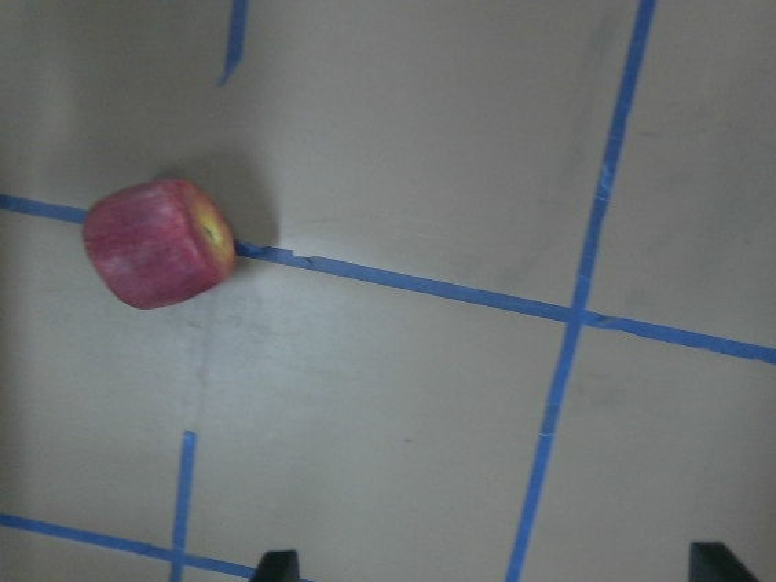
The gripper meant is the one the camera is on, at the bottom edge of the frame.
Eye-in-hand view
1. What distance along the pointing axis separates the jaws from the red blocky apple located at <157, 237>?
21.3 cm.
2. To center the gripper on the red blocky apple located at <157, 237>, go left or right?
Left.
